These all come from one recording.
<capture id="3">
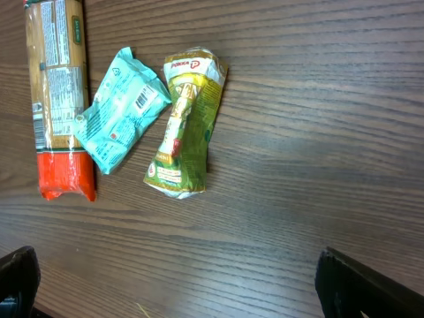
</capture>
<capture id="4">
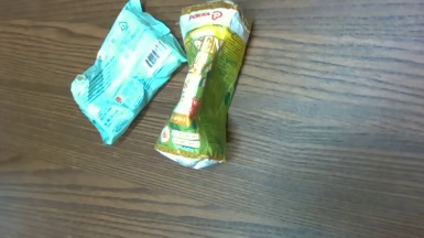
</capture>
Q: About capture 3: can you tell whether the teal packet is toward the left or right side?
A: left
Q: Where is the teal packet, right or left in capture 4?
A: left
